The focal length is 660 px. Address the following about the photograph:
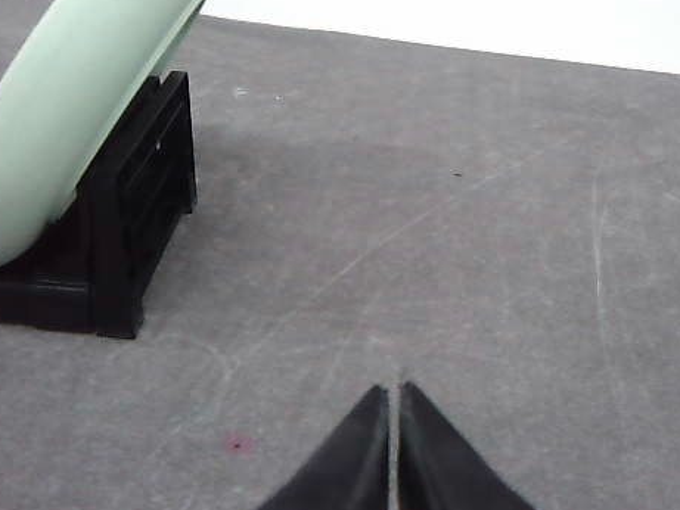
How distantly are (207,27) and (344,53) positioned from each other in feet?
0.453

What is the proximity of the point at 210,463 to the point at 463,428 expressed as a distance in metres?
0.098

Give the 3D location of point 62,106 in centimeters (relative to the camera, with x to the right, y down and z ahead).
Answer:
(-8.5, -4.6, 21.2)

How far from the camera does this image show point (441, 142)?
49.2cm

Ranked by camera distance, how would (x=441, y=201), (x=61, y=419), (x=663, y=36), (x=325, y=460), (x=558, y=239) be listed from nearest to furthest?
(x=325, y=460) → (x=61, y=419) → (x=558, y=239) → (x=441, y=201) → (x=663, y=36)

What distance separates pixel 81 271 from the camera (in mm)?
289

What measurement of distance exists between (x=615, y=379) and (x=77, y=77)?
0.248 m

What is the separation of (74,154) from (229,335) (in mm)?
108

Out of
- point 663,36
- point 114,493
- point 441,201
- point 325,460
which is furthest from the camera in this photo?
point 663,36

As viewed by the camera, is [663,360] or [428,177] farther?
[428,177]

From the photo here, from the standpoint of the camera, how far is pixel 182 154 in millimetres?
363

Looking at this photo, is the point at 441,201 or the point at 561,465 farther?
the point at 441,201

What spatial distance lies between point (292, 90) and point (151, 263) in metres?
0.263

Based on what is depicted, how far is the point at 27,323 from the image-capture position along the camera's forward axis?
29.8 centimetres

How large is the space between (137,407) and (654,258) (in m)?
0.292

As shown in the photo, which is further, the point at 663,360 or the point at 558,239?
the point at 558,239

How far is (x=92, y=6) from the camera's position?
0.206 metres

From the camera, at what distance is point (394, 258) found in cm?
36.2

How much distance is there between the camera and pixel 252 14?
26.95 inches

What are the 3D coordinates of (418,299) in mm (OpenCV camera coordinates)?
(39, 23, 334)

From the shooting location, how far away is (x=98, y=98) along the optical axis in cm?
22.0

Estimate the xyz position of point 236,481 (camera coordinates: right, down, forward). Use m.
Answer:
(-0.036, 0.080, 0.241)

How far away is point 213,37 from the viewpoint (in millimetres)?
637
